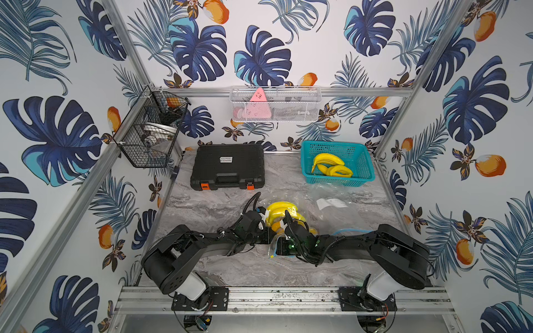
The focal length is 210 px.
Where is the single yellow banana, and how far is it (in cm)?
(337, 170), 105.4 cm
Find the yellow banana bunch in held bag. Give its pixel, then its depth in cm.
(326, 158), 110.7 cm
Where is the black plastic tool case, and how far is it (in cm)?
(230, 167), 108.2 cm
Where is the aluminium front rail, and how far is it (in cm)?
(243, 301), 77.2 cm
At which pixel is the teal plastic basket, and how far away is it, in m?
(355, 156), 1.169 m
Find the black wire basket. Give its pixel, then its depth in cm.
(158, 123), 82.4 cm
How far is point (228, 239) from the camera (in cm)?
63.3
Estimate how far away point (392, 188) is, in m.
1.14
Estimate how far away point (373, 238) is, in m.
0.51
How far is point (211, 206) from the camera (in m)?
1.01
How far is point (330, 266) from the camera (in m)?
0.84
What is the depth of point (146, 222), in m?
0.96
